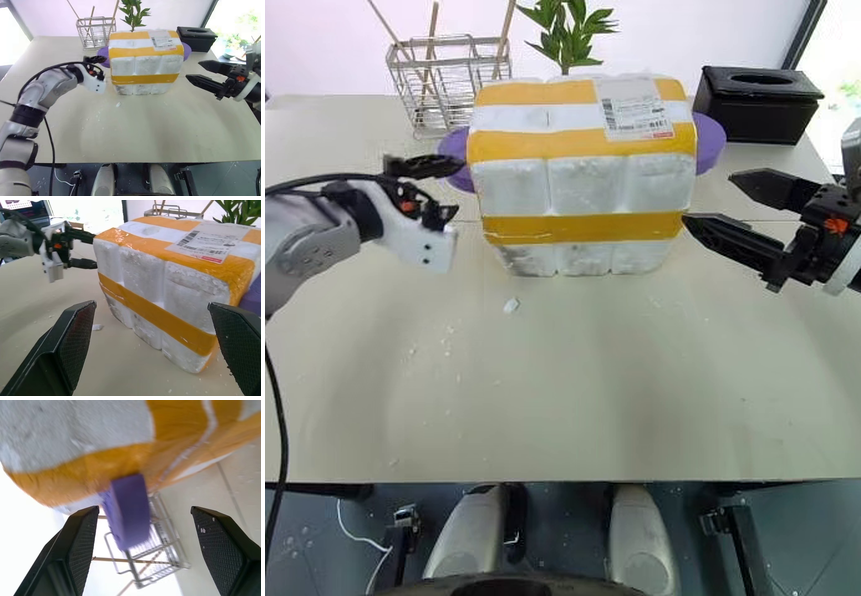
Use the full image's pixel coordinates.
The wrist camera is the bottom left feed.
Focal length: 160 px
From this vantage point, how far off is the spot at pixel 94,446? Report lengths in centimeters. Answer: The depth is 6.9 cm.
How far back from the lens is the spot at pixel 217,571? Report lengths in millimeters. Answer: 77 mm or so.
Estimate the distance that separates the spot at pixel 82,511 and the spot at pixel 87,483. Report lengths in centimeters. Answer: Roughly 1.6 cm in a straight line.
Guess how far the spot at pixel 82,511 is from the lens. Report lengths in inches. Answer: Maybe 3.3 in.
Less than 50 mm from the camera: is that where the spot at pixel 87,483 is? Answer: No.
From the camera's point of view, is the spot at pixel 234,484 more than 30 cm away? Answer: No.
